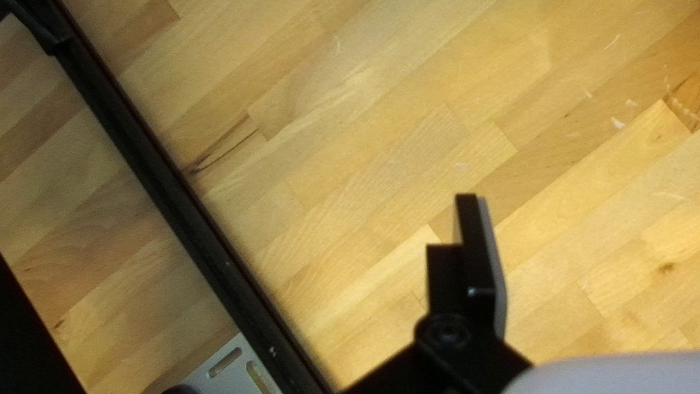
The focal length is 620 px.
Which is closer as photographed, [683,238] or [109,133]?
[683,238]

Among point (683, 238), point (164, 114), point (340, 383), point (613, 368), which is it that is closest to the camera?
point (613, 368)

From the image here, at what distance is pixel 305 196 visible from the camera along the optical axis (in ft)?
1.39

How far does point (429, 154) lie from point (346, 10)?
11.4 centimetres

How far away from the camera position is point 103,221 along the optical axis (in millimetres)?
469

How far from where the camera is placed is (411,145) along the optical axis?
40.2cm

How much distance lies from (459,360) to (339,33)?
0.35 m

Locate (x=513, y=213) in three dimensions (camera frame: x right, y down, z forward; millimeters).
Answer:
(104, 10, 383)

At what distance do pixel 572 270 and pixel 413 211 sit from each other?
0.349ft

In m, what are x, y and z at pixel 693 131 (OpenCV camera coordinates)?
(0.205, -0.039, 0.352)

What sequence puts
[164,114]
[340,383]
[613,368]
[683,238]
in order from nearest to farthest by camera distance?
[613,368]
[683,238]
[340,383]
[164,114]

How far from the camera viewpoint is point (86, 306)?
0.47 metres

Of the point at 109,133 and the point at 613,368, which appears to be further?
the point at 109,133

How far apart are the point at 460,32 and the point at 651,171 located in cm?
14.7

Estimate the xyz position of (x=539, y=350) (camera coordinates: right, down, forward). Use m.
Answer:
(0.118, 0.095, 0.378)

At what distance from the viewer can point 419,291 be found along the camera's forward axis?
401 mm

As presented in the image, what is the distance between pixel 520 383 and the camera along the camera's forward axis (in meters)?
0.08

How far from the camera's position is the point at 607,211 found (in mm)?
366

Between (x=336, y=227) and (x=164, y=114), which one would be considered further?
(x=164, y=114)

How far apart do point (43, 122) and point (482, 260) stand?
454mm

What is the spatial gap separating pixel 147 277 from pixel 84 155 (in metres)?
0.10

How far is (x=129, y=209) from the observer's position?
0.46 metres

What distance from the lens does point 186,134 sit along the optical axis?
0.45 m
